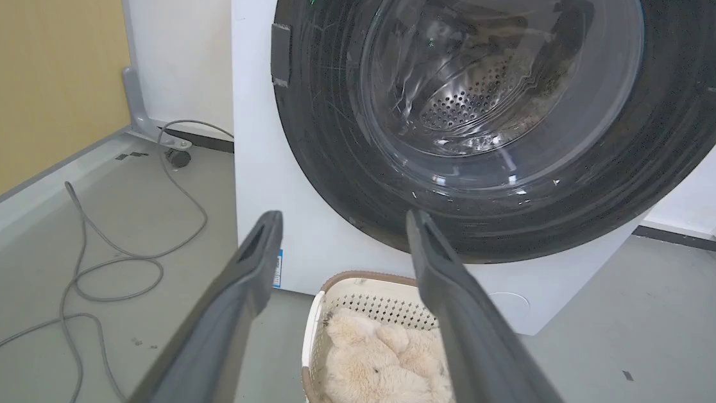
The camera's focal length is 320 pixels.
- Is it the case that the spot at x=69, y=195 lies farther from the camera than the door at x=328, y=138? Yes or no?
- yes
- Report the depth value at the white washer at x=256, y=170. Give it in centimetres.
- 46.4 centimeters
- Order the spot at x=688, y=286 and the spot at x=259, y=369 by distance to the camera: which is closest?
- the spot at x=259, y=369
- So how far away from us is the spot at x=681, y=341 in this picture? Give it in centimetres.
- 73.6 centimeters
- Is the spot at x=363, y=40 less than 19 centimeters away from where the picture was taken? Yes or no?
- no
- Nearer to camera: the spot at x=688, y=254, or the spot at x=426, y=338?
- the spot at x=426, y=338
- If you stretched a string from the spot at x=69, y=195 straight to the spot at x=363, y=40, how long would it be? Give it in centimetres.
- 86.6 centimeters
